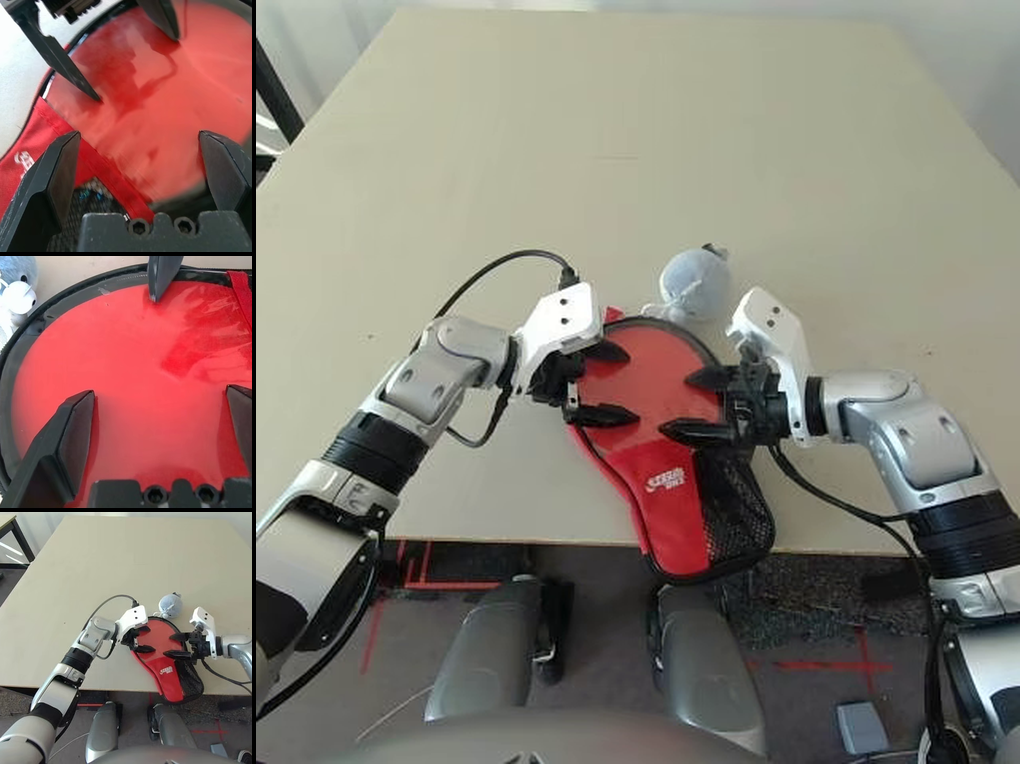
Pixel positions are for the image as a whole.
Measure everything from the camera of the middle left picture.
Prompt: Given the spot at pixel x=215, y=283 and the ping-pong paddle at x=149, y=364, return the one closer to the camera.
A: the spot at pixel x=215, y=283
B: the ping-pong paddle at x=149, y=364
Response: B: the ping-pong paddle at x=149, y=364

Prompt: Given the spot at pixel x=55, y=264 and the spot at pixel x=150, y=394, return the one closer to the camera.
A: the spot at pixel x=55, y=264
B: the spot at pixel x=150, y=394
Response: B: the spot at pixel x=150, y=394

Prompt: Given the spot at pixel x=215, y=302 and the spot at pixel x=137, y=393, return the one closer to the camera.
A: the spot at pixel x=215, y=302
B: the spot at pixel x=137, y=393
Response: B: the spot at pixel x=137, y=393

Prompt: How far into the scene is the spot at pixel x=68, y=367, counting from the camera?
A: 9.4 cm
B: 21.6 cm
C: 14.3 cm
Response: C: 14.3 cm

Prompt: Estimate the camera's range to the spot at pixel x=229, y=273.
A: 34.9 cm
B: 16.3 cm
C: 75.0 cm
Response: B: 16.3 cm

